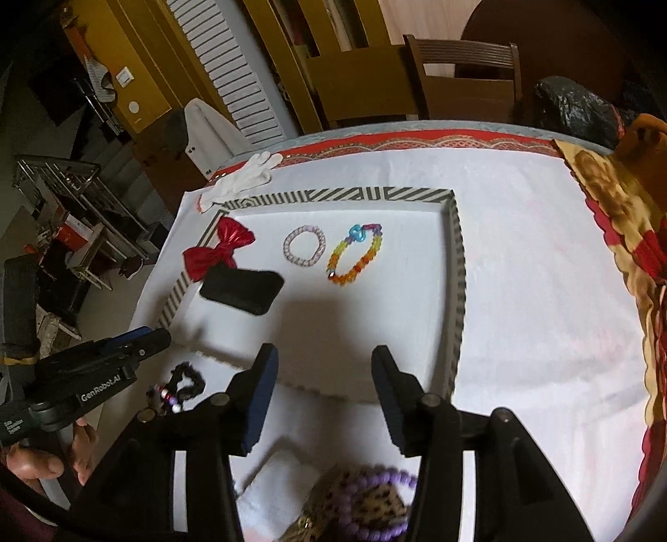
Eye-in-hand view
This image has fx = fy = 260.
With point column 471, row 417 set to zero depth, point column 468, row 278 sits at 15.9 cm.
With the tray at column 457, row 267 set to zero depth, point column 408, row 191 sits at 5.4 cm.
With point column 515, row 244 set to zero depth, point column 215, row 149 sits at 59.6 cm.
With point column 189, row 432 set to zero depth, point column 336, row 259 sits at 22.0 cm.
The segment joining point column 468, row 278 and the tray at column 457, row 267 has a length of 3.0 cm.
